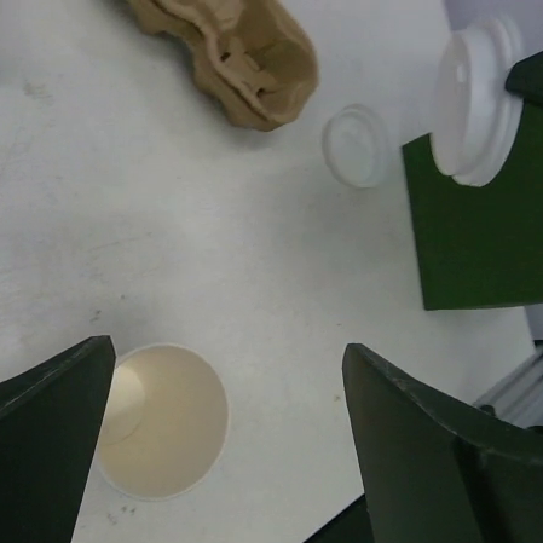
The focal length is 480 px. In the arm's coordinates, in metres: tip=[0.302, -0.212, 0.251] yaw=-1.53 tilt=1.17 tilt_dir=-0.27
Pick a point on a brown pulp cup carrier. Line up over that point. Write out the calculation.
Brown pulp cup carrier: at (253, 55)
Spot straight below the gripper: (49, 366)
Gap right in the picture ≈ 0.149 m
Gap up in the picture ≈ 0.290 m
Picture right, in the arm's axes = (cos(yaw), sin(yaw)) = (cos(-1.53), sin(-1.53)) = (0.041, -0.999)
Picture up, in the arm's axes = (-sin(yaw), cos(yaw)) = (0.999, 0.041)
Move = gap right × picture right + gap up × picture up = 0.149 × (0.041, -0.999) + 0.290 × (0.999, 0.041) = (0.296, -0.137) m
Target = tip + move = (0.302, -0.212) + (0.296, -0.137) = (0.598, -0.349) m
Distance to move = √(0.296² + (-0.137)²) = 0.326 m
Lined up already (within 0.02 m)? 0.326 ≥ 0.02, so no
